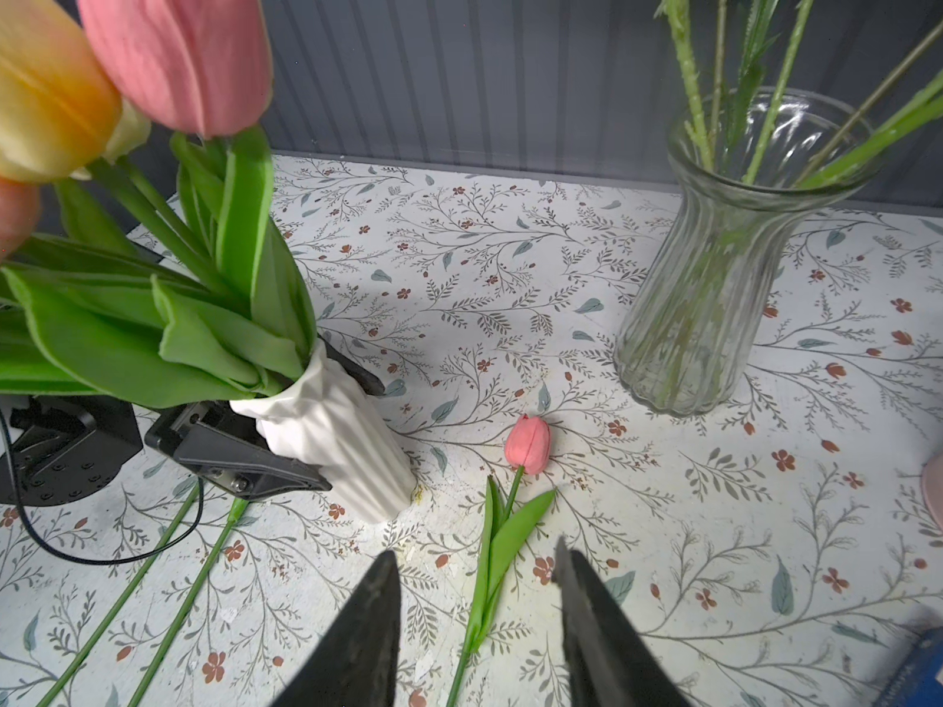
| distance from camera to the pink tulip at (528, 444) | 31.8 cm |
